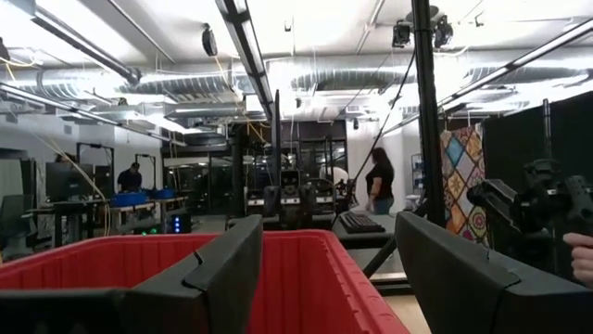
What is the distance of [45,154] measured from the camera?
17.094 ft

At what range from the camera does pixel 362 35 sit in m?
3.983

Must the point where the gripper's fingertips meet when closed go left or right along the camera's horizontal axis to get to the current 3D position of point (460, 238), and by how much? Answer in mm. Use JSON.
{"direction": "right", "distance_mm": 33}

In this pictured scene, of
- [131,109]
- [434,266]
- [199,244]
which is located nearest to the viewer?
[434,266]

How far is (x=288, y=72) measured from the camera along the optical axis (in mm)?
4364

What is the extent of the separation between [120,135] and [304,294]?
20.449 feet

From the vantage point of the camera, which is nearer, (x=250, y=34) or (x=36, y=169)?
(x=250, y=34)

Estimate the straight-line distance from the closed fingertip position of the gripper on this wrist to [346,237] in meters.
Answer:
1.164

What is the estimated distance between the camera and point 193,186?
6295mm

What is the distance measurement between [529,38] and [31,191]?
7.908 m

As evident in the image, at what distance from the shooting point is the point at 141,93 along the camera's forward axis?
4693 mm

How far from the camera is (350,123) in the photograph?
6.295 metres

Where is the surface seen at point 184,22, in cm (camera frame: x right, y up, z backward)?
(-139.1, 179.6, -362.8)

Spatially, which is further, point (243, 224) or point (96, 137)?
point (96, 137)

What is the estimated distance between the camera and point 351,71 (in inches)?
171.19

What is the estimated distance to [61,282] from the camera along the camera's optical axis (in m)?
0.443

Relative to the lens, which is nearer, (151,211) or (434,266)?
(434,266)

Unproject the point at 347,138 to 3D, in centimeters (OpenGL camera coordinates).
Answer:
(101.8, 65.2, -623.9)

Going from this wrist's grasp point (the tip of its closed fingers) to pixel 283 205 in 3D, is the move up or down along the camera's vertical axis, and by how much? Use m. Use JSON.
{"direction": "down", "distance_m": 0.055}

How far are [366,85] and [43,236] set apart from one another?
5.751 metres

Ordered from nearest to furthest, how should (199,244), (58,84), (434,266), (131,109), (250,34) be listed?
(434,266), (199,244), (250,34), (58,84), (131,109)

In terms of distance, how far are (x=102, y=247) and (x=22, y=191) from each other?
5.997 m

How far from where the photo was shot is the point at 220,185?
636.5cm

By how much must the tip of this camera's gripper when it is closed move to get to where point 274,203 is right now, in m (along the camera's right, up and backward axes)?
(-0.060, -0.049, -0.506)

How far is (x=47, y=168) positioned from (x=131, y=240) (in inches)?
159.70

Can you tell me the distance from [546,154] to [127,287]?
289.7 centimetres

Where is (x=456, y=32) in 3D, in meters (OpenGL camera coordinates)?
(2.031, 1.780, -3.831)
